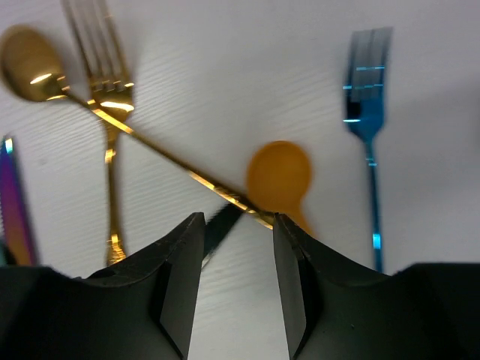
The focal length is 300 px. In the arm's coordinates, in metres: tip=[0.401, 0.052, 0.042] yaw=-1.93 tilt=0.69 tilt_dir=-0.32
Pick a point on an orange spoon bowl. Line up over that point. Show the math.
Orange spoon bowl: at (279, 175)
Spot straight below the gripper: (240, 202)
Error right in the picture ≈ 0.024 m
Error up in the picture ≈ 0.018 m
Picture right, in the arm's axes = (cos(yaw), sin(yaw)) = (cos(-1.93), sin(-1.93)) = (-0.352, -0.936)
Picture up, in the arm's axes = (-sin(yaw), cos(yaw)) = (0.936, -0.352)
Move = error right * picture right + error up * picture up = 0.024 * (-0.352, -0.936) + 0.018 * (0.936, -0.352) = (0.008, -0.029) m
Goal = tip + move = (0.401, 0.052) + (0.008, -0.029) = (0.409, 0.023) m
Distance to move = sqrt(0.008^2 + (-0.029)^2) = 0.030 m
Already lined up (within 0.02 m)? 0.030 >= 0.02, so no
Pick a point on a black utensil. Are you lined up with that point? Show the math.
Black utensil: at (221, 225)
Spot straight below the gripper: (240, 202)
Error right in the picture ≈ -0.011 m
Error up in the picture ≈ -0.015 m
Picture right, in the arm's axes = (cos(yaw), sin(yaw)) = (cos(-1.93), sin(-1.93)) = (-0.352, -0.936)
Picture up, in the arm's axes = (-sin(yaw), cos(yaw)) = (0.936, -0.352)
Move = error right * picture right + error up * picture up = -0.011 * (-0.352, -0.936) + (-0.015) * (0.936, -0.352) = (-0.010, 0.016) m
Goal = tip + move = (0.401, 0.052) + (-0.010, 0.016) = (0.391, 0.068) m
Distance to move = sqrt((-0.010)^2 + 0.016^2) = 0.019 m
Lined up (within 0.02 m)? 0.019 < 0.02, so yes
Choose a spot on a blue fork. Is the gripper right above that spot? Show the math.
Blue fork: at (368, 112)
Spot straight below the gripper: (240, 202)
Error right in the picture ≈ 0.076 m
Error up in the picture ≈ 0.054 m
Picture right, in the arm's axes = (cos(yaw), sin(yaw)) = (cos(-1.93), sin(-1.93)) = (-0.352, -0.936)
Picture up, in the arm's axes = (-sin(yaw), cos(yaw)) = (0.936, -0.352)
Move = error right * picture right + error up * picture up = 0.076 * (-0.352, -0.936) + 0.054 * (0.936, -0.352) = (0.024, -0.090) m
Goal = tip + move = (0.401, 0.052) + (0.024, -0.090) = (0.425, -0.038) m
Distance to move = sqrt(0.024^2 + (-0.090)^2) = 0.093 m
Lined up (within 0.02 m)? 0.093 >= 0.02, so no
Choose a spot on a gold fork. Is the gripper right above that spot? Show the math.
Gold fork: at (105, 97)
Spot straight below the gripper: (240, 202)
Error right in the picture ≈ -0.080 m
Error up in the picture ≈ 0.065 m
Picture right, in the arm's axes = (cos(yaw), sin(yaw)) = (cos(-1.93), sin(-1.93)) = (-0.352, -0.936)
Picture up, in the arm's axes = (-sin(yaw), cos(yaw)) = (0.936, -0.352)
Move = error right * picture right + error up * picture up = -0.080 * (-0.352, -0.936) + 0.065 * (0.936, -0.352) = (0.089, 0.052) m
Goal = tip + move = (0.401, 0.052) + (0.089, 0.052) = (0.490, 0.104) m
Distance to move = sqrt(0.089^2 + 0.052^2) = 0.103 m
Lined up (within 0.02 m)? 0.103 >= 0.02, so no
